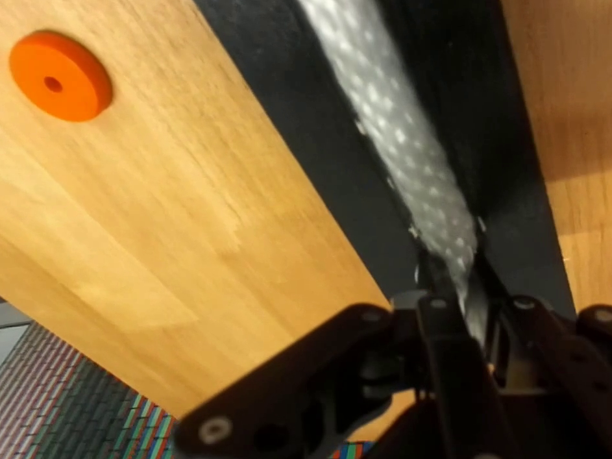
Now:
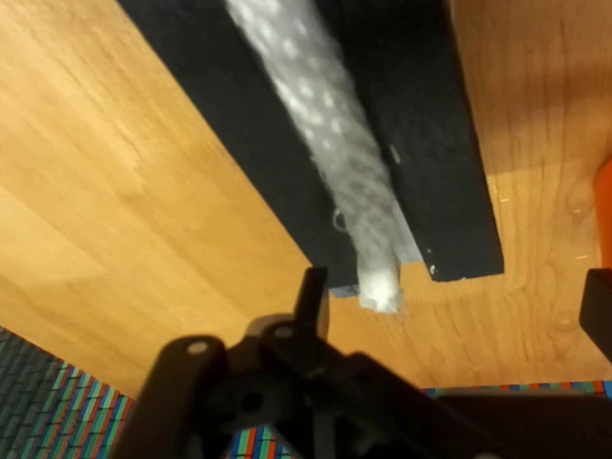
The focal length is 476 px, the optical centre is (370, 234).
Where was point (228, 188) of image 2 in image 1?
[312, 248]
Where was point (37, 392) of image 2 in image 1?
[109, 430]
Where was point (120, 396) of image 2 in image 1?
hidden
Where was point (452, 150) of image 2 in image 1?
[520, 225]
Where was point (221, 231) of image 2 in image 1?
[303, 285]
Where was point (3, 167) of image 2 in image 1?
[127, 231]
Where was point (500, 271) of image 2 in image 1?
hidden
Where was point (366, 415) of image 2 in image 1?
on the gripper
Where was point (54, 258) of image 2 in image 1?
[155, 307]
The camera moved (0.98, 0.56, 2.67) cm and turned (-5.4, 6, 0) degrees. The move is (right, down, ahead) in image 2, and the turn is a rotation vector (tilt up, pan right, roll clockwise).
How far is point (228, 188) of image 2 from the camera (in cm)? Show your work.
Match in image 1: (312, 248)
Lens distortion: small
Corrected for the turn = (312, 248) rotated by (5.4, -6, 0) degrees = (260, 203)
Disparity in x = 260 − 228 = 32 px
Pixels from centre = 260 − 370 = -110 px
Depth = (focal length × move right − pixels from centre × move ahead) ÷ disparity = (476 × 0.98 − (-110) × 2.67) ÷ 32 = (466.48 − (-293.7)) ÷ 32 = 760.18 ÷ 32 = 23.8 cm
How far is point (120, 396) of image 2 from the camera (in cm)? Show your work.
Match in image 1: hidden, so can't triangulate
Depth ≈ 91.0 cm
